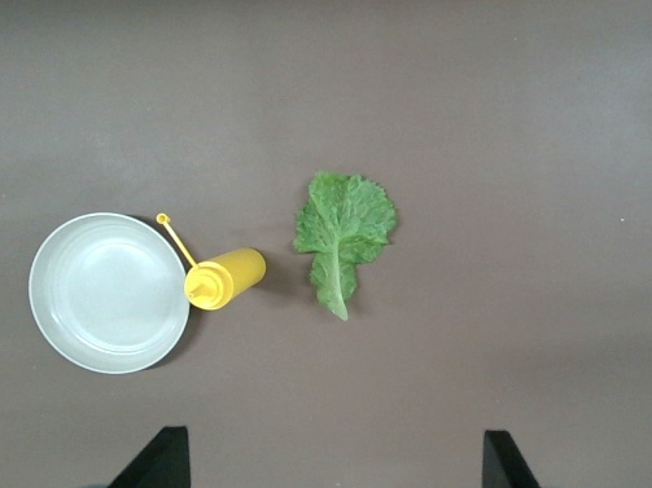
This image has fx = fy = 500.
In the picture from the camera on the wrist, what's the up/down difference between the lettuce leaf near (346, 221) and the gripper's direction line, in mm?
Answer:
In the end effector frame, the vertical misalignment between the approach axis and the lettuce leaf near (346, 221) is 54 mm up.
Approach-axis distance from fingertips to the lettuce leaf near (346, 221), please. Answer in mm.
Answer:
For the fingertips to be even with the lettuce leaf near (346, 221), the arm must advance 436 mm.
